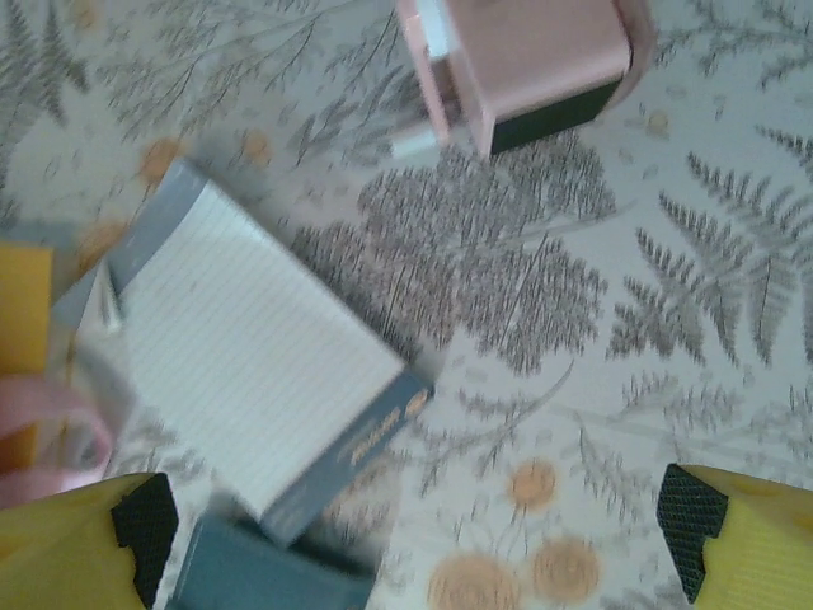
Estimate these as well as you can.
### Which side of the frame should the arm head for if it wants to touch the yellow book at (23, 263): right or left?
left

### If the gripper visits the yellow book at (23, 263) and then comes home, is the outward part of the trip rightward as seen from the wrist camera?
no

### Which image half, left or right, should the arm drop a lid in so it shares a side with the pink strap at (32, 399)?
left

